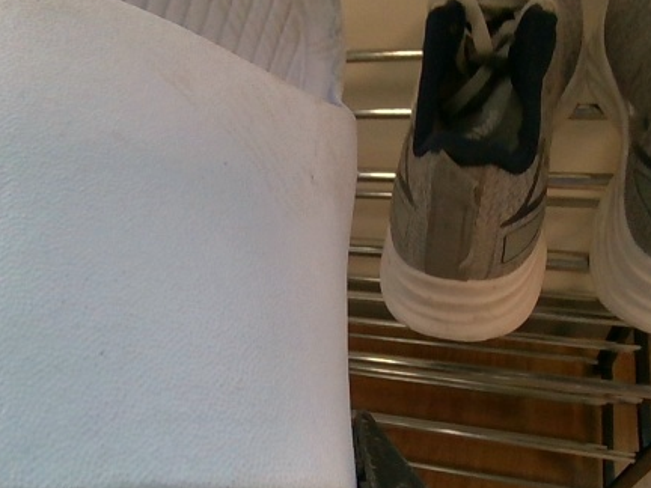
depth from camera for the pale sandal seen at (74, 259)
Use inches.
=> It's 2.6 inches away.
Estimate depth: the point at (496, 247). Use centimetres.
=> Roughly 26.2 centimetres from the viewpoint.
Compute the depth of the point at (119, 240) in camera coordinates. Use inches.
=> 2.7 inches.
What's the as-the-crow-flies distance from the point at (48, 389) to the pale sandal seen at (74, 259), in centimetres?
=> 1.5 centimetres or so.
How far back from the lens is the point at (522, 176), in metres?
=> Close to 0.263 metres.
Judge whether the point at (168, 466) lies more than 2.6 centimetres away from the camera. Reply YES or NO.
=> YES
